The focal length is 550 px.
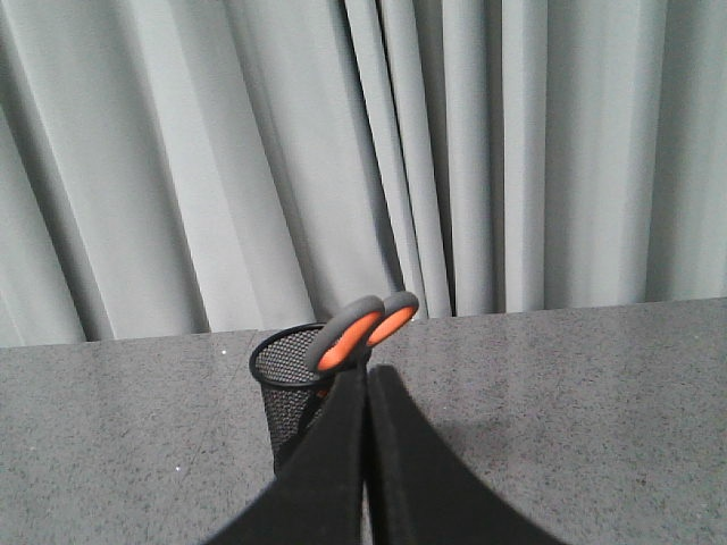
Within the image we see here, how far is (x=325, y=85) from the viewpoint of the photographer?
2.015ft

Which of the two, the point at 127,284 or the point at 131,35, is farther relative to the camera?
the point at 127,284

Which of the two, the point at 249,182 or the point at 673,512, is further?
the point at 249,182

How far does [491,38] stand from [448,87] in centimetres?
6.5

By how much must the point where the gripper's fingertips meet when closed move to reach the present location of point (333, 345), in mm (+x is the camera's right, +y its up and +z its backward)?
(-22, -22, -234)

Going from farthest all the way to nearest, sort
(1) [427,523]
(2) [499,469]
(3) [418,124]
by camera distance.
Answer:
(3) [418,124] → (2) [499,469] → (1) [427,523]

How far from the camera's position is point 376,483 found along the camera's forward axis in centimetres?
8.8

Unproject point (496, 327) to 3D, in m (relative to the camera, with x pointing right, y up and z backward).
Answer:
(0.141, -0.073, -0.609)

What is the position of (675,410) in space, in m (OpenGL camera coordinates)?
(0.246, -0.120, -0.450)

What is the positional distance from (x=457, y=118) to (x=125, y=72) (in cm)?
36.2

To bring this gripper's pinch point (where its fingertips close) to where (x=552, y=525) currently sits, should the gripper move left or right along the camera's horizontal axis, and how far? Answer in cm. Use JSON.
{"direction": "right", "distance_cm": 11.7}

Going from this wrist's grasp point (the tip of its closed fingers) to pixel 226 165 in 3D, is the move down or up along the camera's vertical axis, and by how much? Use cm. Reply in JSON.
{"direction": "up", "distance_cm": 13.5}

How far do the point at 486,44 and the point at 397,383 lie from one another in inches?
21.35

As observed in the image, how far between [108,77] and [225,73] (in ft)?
0.433

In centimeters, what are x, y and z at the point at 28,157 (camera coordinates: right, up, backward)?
(-38.7, 11.8, -64.2)

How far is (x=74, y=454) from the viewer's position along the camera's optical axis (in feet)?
1.564

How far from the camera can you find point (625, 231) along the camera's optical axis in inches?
24.12

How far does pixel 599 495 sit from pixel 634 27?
427 millimetres

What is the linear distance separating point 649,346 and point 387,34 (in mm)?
400

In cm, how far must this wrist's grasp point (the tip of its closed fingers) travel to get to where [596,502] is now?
32.2

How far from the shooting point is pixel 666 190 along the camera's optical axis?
0.625 meters

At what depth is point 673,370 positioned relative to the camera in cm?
50.1

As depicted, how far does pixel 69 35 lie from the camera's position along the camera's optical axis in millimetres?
579

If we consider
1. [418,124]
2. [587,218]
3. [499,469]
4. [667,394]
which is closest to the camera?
[499,469]

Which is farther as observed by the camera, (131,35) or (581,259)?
(581,259)

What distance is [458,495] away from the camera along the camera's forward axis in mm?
69

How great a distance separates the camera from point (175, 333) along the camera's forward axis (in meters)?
0.692
